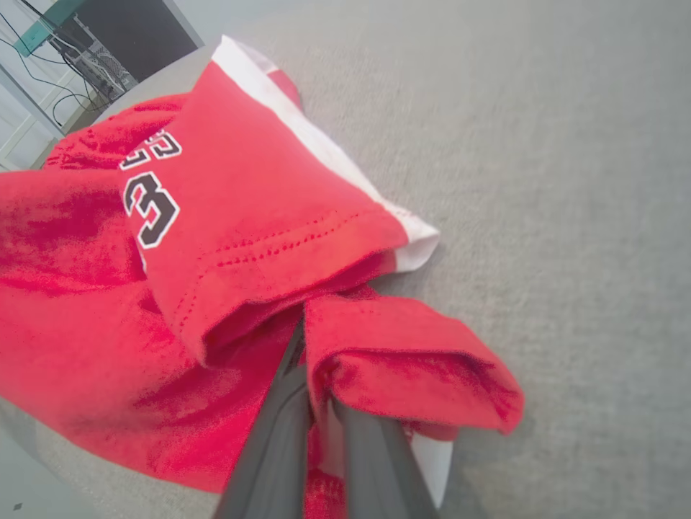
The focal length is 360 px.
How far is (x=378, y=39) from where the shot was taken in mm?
208

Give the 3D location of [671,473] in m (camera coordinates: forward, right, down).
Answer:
(0.069, 0.065, 0.043)

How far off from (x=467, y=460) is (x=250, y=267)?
0.077 m

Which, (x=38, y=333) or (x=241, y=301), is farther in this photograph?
(x=38, y=333)

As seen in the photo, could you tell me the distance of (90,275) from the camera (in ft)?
0.494

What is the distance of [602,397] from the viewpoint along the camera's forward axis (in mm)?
80

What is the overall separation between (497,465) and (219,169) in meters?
0.131

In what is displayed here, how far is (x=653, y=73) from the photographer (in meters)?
0.117

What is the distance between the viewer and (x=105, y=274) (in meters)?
0.151

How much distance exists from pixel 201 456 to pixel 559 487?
100 millimetres

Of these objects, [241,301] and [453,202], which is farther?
[453,202]

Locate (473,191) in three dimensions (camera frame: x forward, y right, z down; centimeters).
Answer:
(12.4, 4.2, -2.2)

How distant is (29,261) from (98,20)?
146.1 cm

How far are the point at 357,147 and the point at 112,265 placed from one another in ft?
0.396

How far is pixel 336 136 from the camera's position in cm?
17.5

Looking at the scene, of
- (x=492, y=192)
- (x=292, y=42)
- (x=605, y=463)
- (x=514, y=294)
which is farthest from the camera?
(x=292, y=42)

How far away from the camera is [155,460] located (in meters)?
0.111

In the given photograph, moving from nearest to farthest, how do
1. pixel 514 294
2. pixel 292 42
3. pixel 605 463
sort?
pixel 605 463 → pixel 514 294 → pixel 292 42

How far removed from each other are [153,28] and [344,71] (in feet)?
5.386

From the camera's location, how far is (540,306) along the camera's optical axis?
95 millimetres

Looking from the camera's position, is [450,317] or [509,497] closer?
[509,497]

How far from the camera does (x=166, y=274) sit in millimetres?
111

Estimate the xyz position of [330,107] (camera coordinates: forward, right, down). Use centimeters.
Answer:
(19.2, -0.8, -7.9)
